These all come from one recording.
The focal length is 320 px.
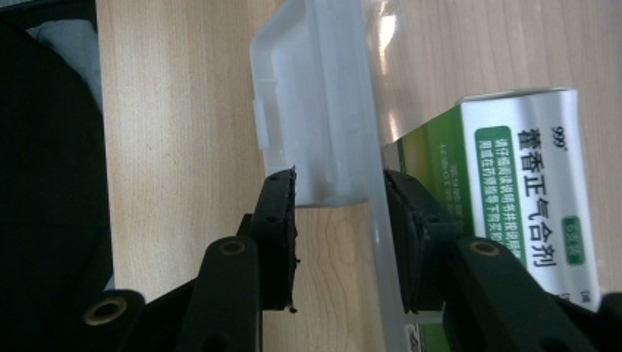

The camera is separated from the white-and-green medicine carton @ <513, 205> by 7.9 cm.
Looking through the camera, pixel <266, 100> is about 10.8 cm away.
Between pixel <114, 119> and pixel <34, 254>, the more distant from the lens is pixel <34, 254>.
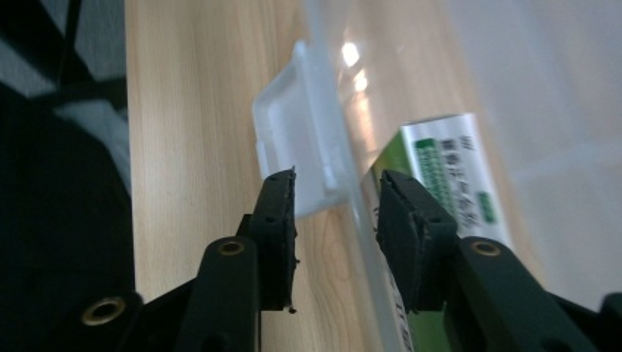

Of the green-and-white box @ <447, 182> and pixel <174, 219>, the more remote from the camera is pixel <174, 219>.
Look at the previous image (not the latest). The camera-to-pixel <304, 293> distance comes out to 17.4 cm.
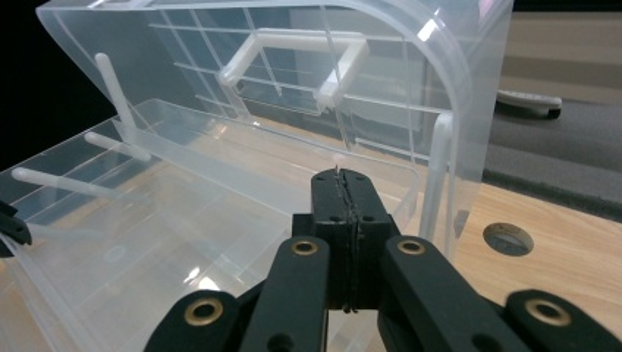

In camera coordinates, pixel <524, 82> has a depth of 117.1 cm.
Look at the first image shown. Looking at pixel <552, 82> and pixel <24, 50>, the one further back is pixel <24, 50>.
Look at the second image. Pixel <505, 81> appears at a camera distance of 23.0 cm.
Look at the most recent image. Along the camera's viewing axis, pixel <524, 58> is 113.0 cm out.
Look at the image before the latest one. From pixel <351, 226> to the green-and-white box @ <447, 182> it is 9.8 cm.
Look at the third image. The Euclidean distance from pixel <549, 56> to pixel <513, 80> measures 13.1 cm.
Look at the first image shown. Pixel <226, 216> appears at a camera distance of 17.7 cm.
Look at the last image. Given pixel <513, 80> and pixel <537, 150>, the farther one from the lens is pixel <537, 150>.
